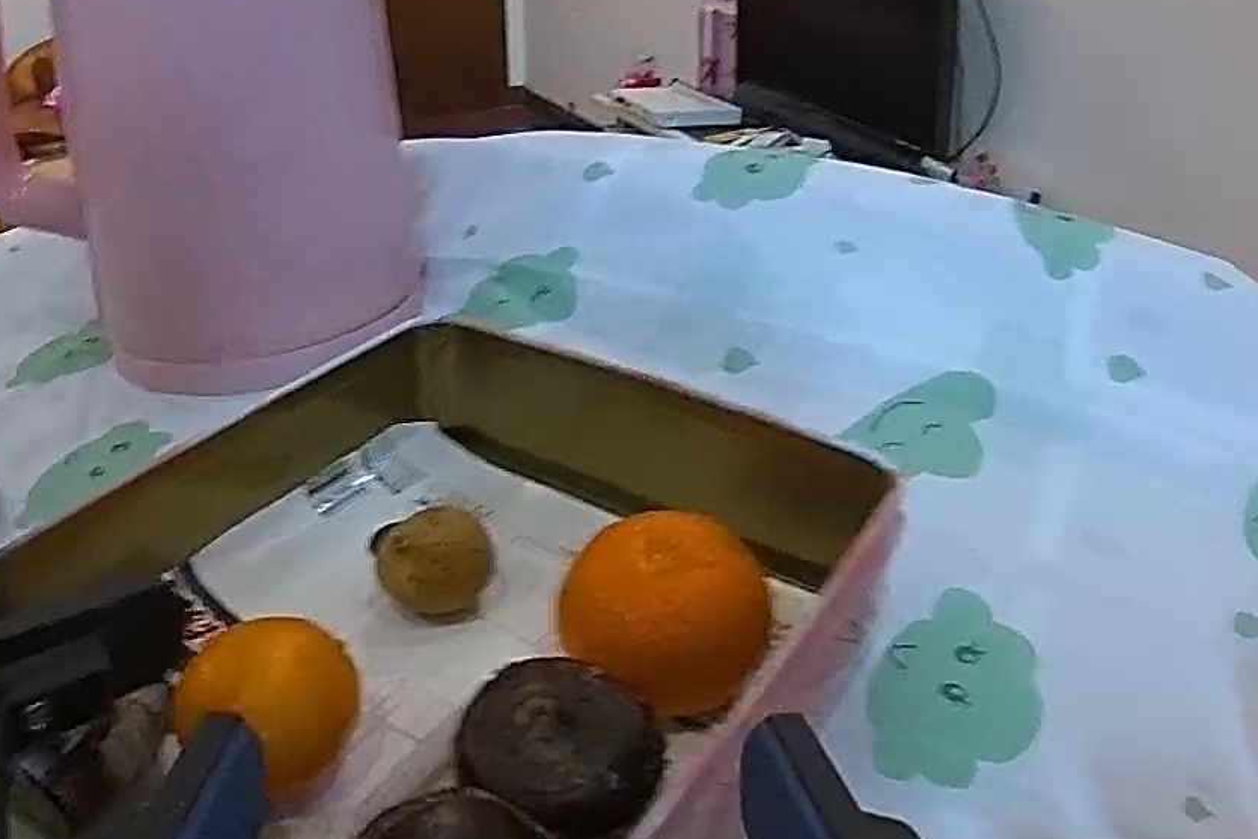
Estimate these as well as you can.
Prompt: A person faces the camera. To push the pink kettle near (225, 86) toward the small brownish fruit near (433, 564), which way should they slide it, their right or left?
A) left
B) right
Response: A) left

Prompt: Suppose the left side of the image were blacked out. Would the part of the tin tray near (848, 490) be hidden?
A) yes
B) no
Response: B) no

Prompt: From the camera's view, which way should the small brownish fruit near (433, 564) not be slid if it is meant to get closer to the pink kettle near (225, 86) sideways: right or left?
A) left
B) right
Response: B) right

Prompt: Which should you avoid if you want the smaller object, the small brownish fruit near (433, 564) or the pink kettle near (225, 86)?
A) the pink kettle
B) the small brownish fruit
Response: A) the pink kettle

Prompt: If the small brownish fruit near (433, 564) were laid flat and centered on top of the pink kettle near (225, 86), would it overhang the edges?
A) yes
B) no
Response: B) no

